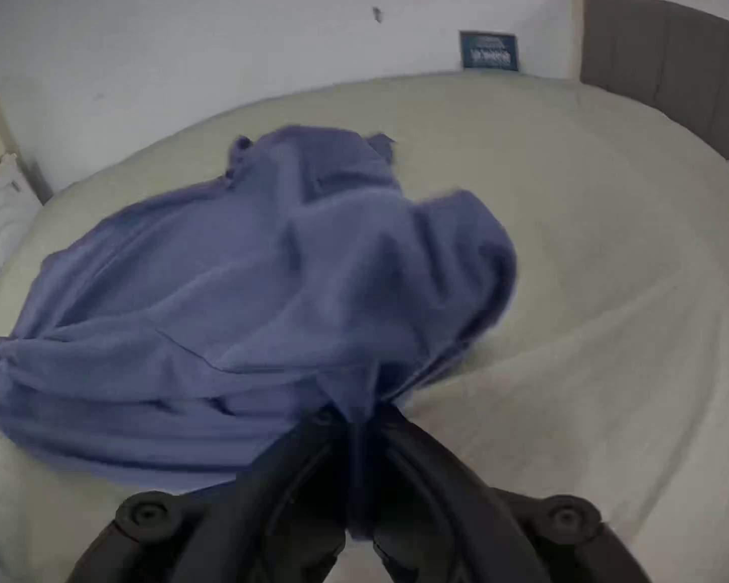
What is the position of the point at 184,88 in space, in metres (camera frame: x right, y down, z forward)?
(-0.538, -0.593, 0.593)

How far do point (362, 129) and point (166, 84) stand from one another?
75.7 centimetres

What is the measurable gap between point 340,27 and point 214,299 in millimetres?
769

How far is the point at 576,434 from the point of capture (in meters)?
0.10

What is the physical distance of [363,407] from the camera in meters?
0.10

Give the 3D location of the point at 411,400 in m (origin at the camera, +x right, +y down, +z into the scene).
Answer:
(0.021, 0.049, 0.123)

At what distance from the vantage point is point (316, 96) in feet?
1.80

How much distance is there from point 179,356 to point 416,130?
344mm

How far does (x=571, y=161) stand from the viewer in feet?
0.76

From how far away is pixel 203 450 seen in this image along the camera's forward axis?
123mm

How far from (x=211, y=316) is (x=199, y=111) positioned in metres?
0.84

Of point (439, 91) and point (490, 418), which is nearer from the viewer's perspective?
point (490, 418)

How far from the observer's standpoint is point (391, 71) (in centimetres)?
62.0

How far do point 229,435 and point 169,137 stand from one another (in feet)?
2.94

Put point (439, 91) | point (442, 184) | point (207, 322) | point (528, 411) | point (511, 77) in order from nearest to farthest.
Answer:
point (528, 411)
point (207, 322)
point (442, 184)
point (439, 91)
point (511, 77)

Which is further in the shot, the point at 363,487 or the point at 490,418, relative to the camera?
the point at 490,418

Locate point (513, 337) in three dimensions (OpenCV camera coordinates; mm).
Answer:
(77, 24, 135)

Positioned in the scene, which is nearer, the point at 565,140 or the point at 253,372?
the point at 253,372

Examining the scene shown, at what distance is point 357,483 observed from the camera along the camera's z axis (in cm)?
8.5

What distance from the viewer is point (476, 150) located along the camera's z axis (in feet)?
0.86

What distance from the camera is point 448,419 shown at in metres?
0.12

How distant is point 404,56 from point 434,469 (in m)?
0.86

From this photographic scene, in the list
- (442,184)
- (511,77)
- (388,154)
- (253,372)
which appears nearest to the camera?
(253,372)
